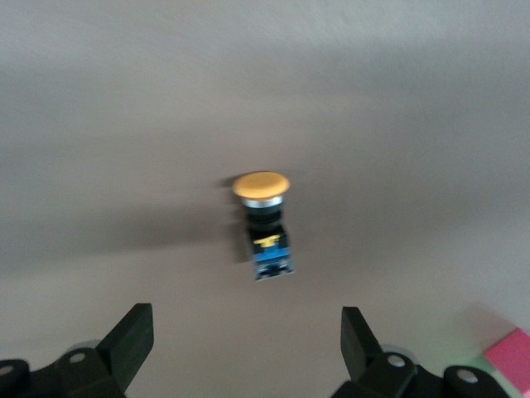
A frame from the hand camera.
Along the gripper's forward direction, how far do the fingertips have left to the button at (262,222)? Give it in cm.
About 7.5 cm
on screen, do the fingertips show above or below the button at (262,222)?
Below
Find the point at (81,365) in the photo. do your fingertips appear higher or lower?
Higher
